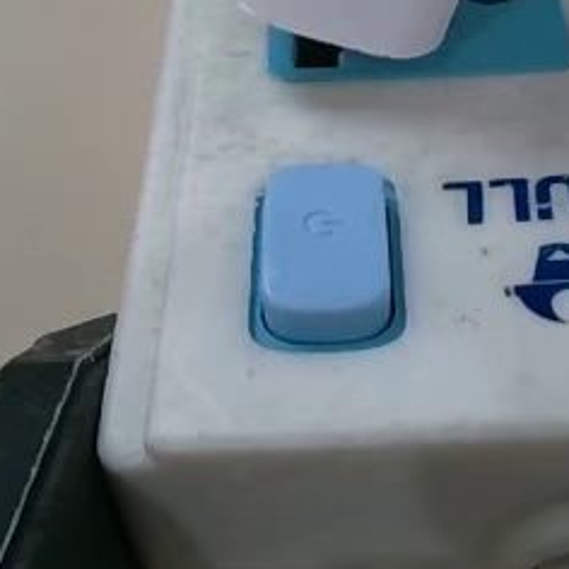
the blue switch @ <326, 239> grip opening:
11 millimeters
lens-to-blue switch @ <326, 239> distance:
79 millimeters
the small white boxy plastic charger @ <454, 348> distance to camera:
76 millimeters
